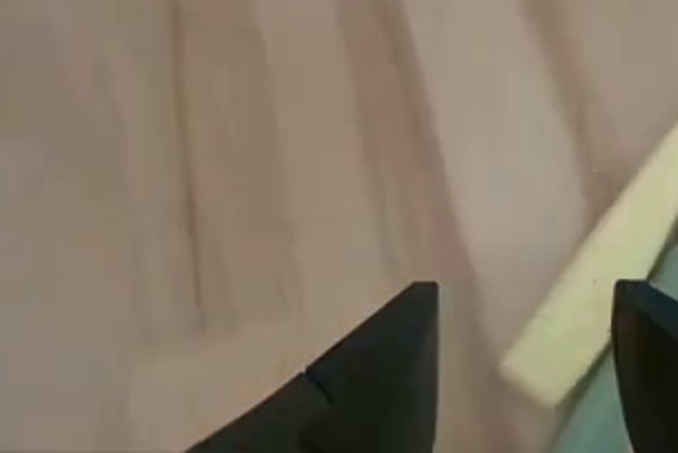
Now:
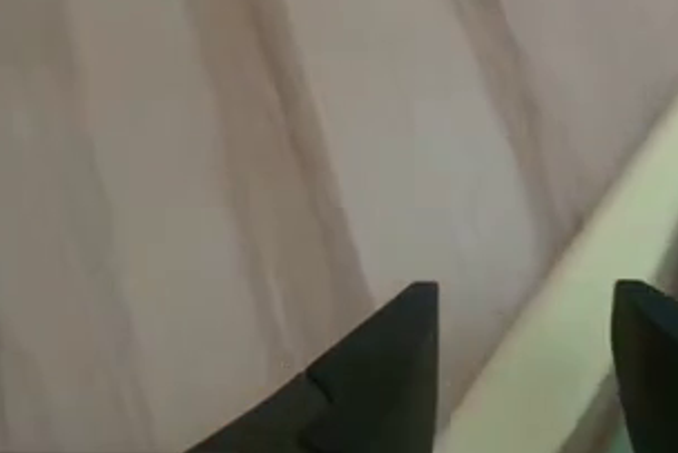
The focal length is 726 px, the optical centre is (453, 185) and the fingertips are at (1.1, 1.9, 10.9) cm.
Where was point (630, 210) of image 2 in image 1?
[645, 194]
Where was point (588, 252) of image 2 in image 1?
[616, 223]
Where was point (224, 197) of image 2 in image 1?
[360, 159]
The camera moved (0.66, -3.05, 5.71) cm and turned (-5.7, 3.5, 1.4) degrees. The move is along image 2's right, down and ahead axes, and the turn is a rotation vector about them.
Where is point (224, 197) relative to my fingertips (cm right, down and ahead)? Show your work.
Same point in image 1: (360, 159)
Lens distortion: small
Without the rotation = (360, 159) rotated by (5.7, -3.5, -1.4) degrees = (312, 88)
Shift in y = 88 - 197 = -109 px
Pixels from centre = 88 - 185 = -97 px
Depth = (focal length * move down - pixels from centre * move ahead) / shift = (726 * (-3.05) - (-97) * 5.71) / (-109) = (-2214.3 - (-553.87)) / (-109) = -1660.43 / (-109) = 15.2 cm
Right of the camera = (x - centre x) * depth / focal length = (224 - 453) * 15.2 / 726 = -4.8 cm
Down from the camera = (y - centre y) * depth / focal length = (197 - 185) * 15.2 / 726 = 0.3 cm
From the fingertips = (right, down, depth) - fingertips = (-4.8, 0.3, 15.2) - (1.1, 1.9, 10.9) = (-5.9, -1.6, 4.3) cm
If I closed now, would that point be between the fingertips? no
